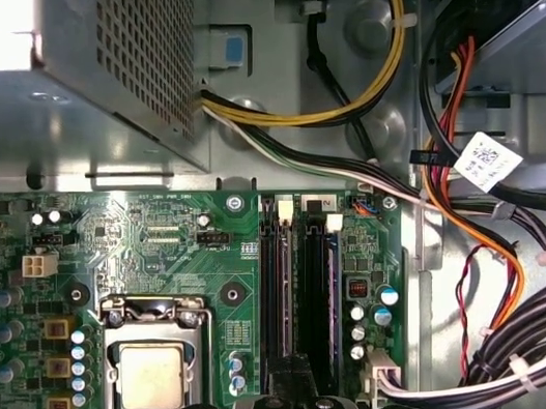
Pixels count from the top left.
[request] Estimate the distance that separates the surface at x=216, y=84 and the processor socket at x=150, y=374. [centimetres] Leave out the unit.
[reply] 14.3
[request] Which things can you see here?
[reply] A green motherboard, a processor, memory slots, bundles of coloured cables, a white label and a metal case.
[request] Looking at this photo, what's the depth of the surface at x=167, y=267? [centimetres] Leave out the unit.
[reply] 19.4
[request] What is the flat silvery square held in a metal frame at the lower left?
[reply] A computer processor
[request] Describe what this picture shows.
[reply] It shows the inside of an open desktop computer, with a green circuit board below and wires running across the metal case.
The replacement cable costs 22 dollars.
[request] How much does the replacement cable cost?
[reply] It costs 22 dollars.
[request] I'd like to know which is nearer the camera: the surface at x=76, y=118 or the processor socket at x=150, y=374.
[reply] surface at x=76, y=118
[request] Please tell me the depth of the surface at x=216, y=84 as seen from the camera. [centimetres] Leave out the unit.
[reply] 20.6
